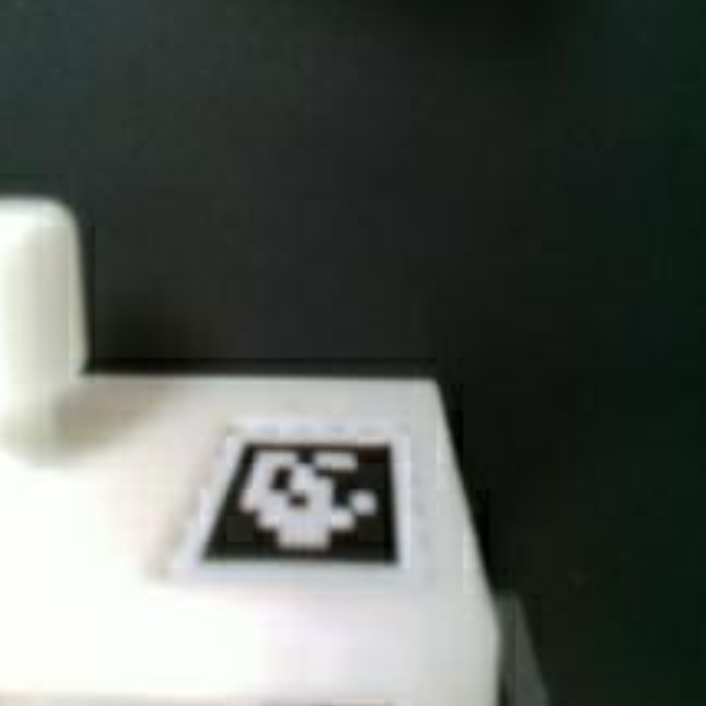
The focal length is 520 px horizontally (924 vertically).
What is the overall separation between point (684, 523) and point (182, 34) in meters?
0.091

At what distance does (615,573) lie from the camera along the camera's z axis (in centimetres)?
8.7

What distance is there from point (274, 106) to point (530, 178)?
0.129 ft

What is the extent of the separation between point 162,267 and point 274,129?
0.071ft

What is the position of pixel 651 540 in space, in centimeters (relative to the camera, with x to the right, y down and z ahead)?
(5.0, 1.8, 8.6)

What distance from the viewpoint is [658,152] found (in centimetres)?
7.7

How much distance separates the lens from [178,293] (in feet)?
0.272

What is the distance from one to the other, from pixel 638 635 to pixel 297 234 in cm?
6.9

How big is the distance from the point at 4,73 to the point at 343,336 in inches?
2.19

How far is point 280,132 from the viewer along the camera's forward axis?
7.9 centimetres

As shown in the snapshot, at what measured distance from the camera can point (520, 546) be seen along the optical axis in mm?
87

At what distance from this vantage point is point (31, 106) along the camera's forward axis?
0.261 ft

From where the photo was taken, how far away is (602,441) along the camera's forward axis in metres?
0.084

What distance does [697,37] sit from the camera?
2.94 inches

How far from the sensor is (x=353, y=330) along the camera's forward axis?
0.083 meters

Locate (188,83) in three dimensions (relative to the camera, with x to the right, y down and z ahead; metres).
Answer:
(-0.025, -0.023, 0.078)

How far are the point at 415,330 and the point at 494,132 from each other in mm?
21

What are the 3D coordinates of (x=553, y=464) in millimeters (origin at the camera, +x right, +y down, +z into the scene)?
(33, 10, 85)
